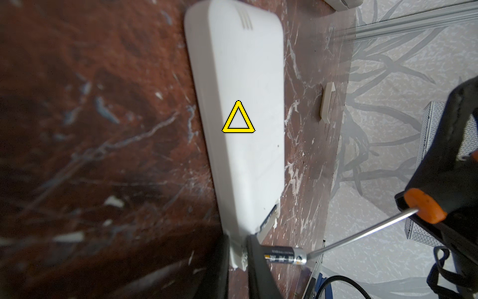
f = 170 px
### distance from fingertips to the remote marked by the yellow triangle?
0.068 meters

